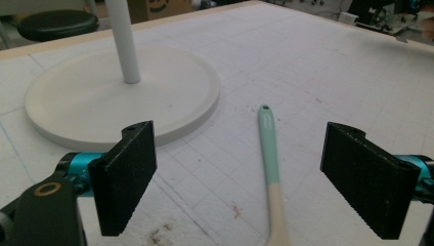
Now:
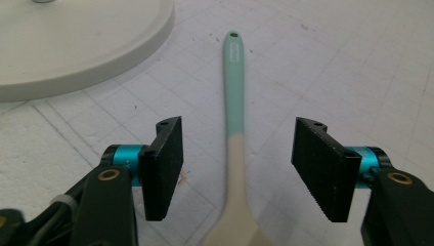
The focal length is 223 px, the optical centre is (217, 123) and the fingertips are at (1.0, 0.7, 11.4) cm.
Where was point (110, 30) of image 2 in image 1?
[178, 103]
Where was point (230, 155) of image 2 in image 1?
[271, 198]
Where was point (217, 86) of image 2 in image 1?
[256, 146]
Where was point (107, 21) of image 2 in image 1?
[176, 96]
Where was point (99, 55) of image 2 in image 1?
[174, 122]
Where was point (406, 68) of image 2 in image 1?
[404, 135]
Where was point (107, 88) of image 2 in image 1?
[178, 146]
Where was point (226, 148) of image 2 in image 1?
[267, 193]
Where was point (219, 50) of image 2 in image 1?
[255, 119]
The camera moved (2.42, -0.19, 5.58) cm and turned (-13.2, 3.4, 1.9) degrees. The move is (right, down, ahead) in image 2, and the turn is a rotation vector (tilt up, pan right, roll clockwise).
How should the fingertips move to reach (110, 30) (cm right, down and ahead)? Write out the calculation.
Match in image 1: (178, 103)
Lens distortion: small
With the camera's turn undone = (178, 103) rotated by (13.2, -3.4, -1.9) degrees = (160, 50)
Shift in x = 160 - 110 = 50 px
Pixels from centre = 160 - 217 = -57 px
Depth = (focal length * move right - pixels from centre * move ahead) / shift = (223 * 2.42 - (-57) * 5.58) / 50 = (539.66 - (-318.06)) / 50 = 857.72 / 50 = 17.2 cm
Right of the camera = (x - centre x) * depth / focal length = (110 - 217) * 17.2 / 223 = -8.3 cm
Down from the camera = (y - centre y) * depth / focal length = (30 - 123) * 17.2 / 223 = -7.2 cm
Offset = (right, down, depth) - fingertips = (-8.3, -7.2, 17.2) - (1.0, 0.7, 11.4) = (-9.3, -7.9, 5.8) cm
Is that point where the fingertips would close? no
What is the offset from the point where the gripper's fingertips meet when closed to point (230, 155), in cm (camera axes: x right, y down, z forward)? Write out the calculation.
Match in image 1: (271, 198)
Lens distortion: small
With the camera's turn undone = (271, 198) rotated by (13.2, -3.4, -1.9) degrees = (256, 142)
Shift in x = 256 - 230 = 26 px
Pixels from centre = 256 - 217 = 39 px
Depth = (focal length * move right - pixels from centre * move ahead) / shift = (223 * 2.42 - 39 * 5.58) / 26 = (539.66 - 217.62) / 26 = 322.04 / 26 = 12.4 cm
Right of the camera = (x - centre x) * depth / focal length = (230 - 217) * 12.4 / 223 = 0.7 cm
Down from the camera = (y - centre y) * depth / focal length = (155 - 123) * 12.4 / 223 = 1.8 cm
Offset = (right, down, depth) - fingertips = (0.7, 1.8, 12.4) - (1.0, 0.7, 11.4) = (-0.3, 1.1, 1.0) cm
Is that point where the fingertips would close? maybe
